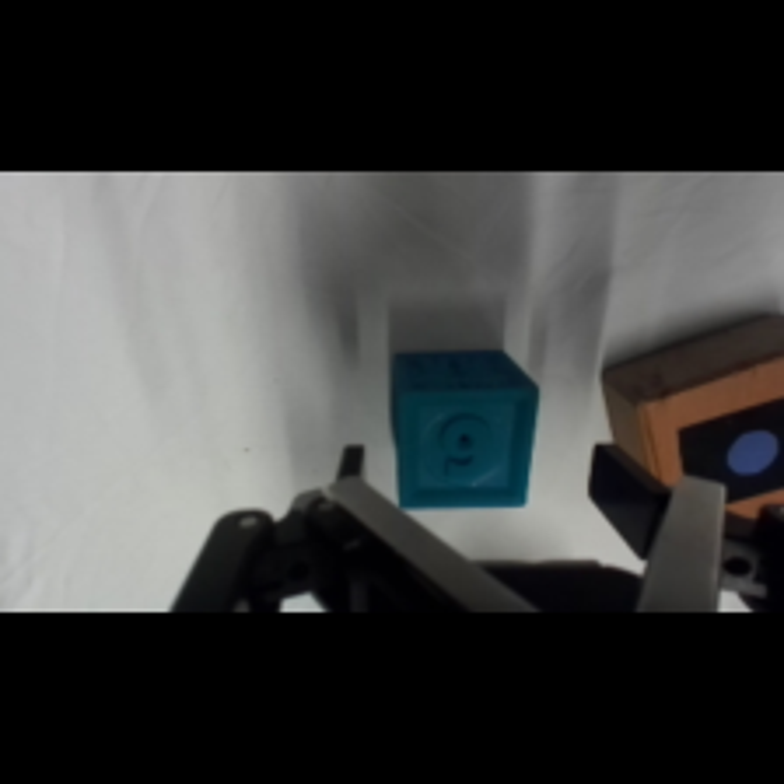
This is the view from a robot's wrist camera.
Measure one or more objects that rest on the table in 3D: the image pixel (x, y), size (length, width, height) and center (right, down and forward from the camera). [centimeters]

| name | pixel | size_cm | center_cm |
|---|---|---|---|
| teal cube block | [463, 425] | [5.9, 5.8, 4.9] | [3.0, 1.4, 19.6] |

